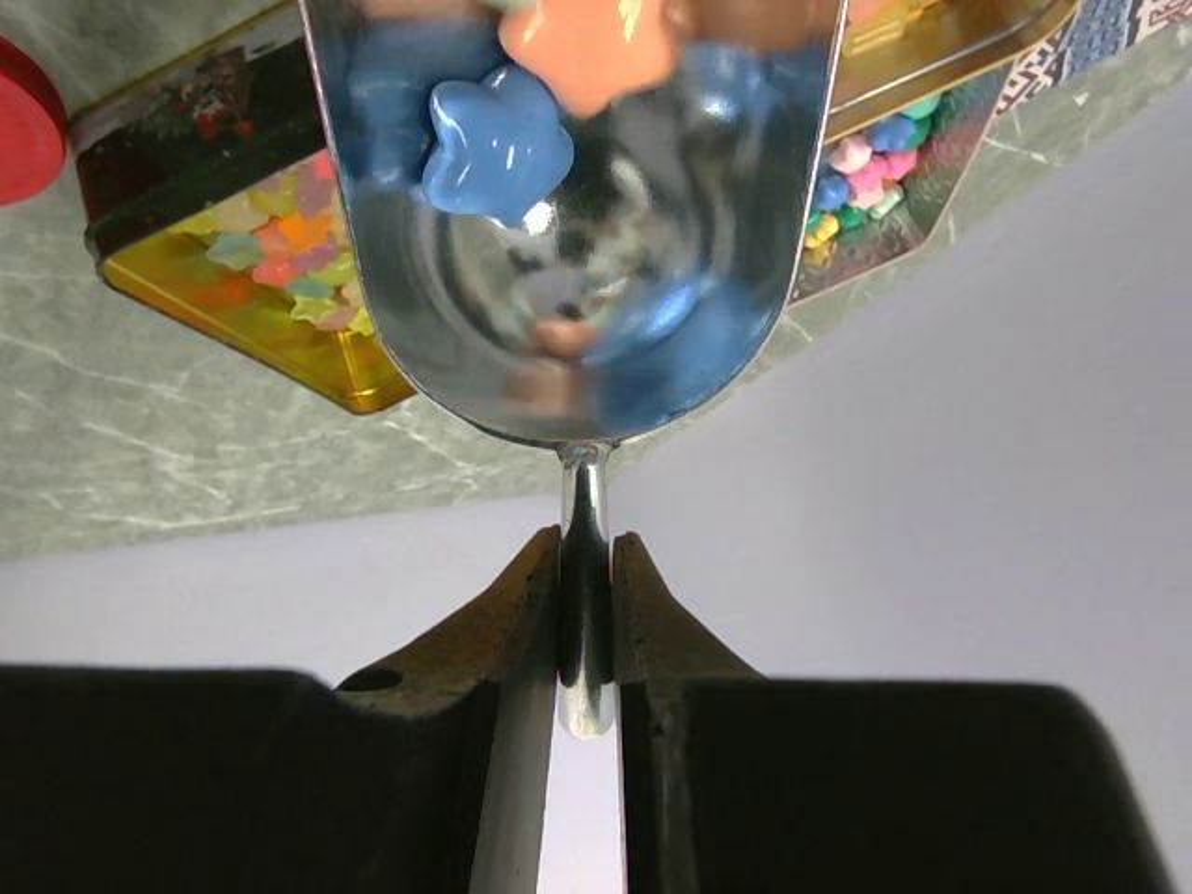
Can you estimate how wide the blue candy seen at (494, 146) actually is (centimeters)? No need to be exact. 2 cm
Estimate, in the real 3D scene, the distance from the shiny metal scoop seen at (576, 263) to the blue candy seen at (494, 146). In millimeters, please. 20 mm
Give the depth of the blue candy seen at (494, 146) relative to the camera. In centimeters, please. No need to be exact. 9 cm
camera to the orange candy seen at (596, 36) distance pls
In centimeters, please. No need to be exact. 9 cm
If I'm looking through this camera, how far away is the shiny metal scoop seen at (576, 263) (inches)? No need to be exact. 4 in
